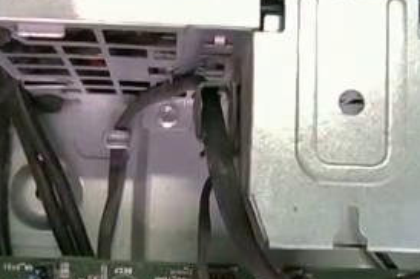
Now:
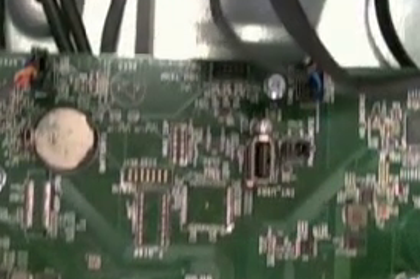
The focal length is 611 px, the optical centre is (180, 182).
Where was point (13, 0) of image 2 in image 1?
[15, 194]
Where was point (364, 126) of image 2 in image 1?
out of view
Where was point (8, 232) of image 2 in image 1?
out of view
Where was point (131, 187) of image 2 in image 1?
out of view
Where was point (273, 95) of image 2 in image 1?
out of view
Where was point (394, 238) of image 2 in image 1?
out of view
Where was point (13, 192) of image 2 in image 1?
out of view
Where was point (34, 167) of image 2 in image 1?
out of view
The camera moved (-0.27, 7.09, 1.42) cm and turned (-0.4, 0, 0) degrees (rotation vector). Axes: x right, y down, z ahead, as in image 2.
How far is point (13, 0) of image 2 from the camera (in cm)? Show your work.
In image 1: (15, 194)
Lens distortion: small
Corrected for the turn = (15, 194) rotated by (0.4, 0, 0) degrees = (15, 190)
Disparity in y = 190 - 0 = 190 px
Pixels from centre = 190 - 182 = 8 px
Depth = (focal length * move down - pixels from centre * move ahead) / disparity = (611 * 7.09 - 8 * 1.42) / 190 = (4331.99 - 11.36) / 190 = 4320.63 / 190 = 22.7 cm
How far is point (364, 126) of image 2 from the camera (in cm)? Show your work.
In image 1: out of view, so can't triangulate
Estimated depth ≈ 21.1 cm
